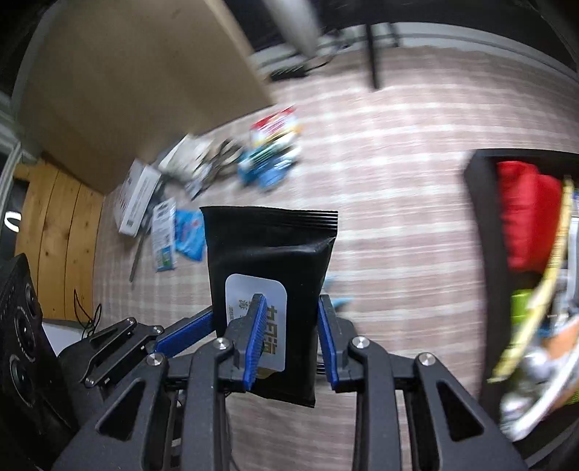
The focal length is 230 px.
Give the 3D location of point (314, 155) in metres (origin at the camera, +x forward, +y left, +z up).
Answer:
(0.273, -0.032, 0.103)

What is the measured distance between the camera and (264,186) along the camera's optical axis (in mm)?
289

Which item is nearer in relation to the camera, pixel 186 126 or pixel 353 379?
pixel 353 379

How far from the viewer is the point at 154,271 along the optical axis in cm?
33.6

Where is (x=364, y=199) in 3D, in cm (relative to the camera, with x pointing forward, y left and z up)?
(23.6, -8.3, 4.0)

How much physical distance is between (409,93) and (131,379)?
39.3 centimetres

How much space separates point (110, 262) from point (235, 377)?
54.8 cm

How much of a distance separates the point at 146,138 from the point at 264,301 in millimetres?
390

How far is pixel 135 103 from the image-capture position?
244mm

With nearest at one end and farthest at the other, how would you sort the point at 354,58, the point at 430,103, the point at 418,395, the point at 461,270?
the point at 418,395, the point at 461,270, the point at 430,103, the point at 354,58

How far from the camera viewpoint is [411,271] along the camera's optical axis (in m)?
0.20

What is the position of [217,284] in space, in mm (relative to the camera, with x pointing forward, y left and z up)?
(130, 44, -30)

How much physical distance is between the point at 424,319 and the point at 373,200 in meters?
0.14

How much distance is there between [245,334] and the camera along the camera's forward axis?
0.281ft

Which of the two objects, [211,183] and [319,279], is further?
[211,183]

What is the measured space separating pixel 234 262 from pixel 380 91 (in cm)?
31.2

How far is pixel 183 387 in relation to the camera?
6.0 cm

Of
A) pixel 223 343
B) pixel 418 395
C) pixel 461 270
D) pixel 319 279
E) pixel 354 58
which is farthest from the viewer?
pixel 354 58

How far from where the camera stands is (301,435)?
7.56 inches

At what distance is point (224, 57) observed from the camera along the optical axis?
0.21 m

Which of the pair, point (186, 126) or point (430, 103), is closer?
point (430, 103)

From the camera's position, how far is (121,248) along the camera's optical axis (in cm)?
40.3

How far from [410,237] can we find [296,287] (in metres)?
0.16
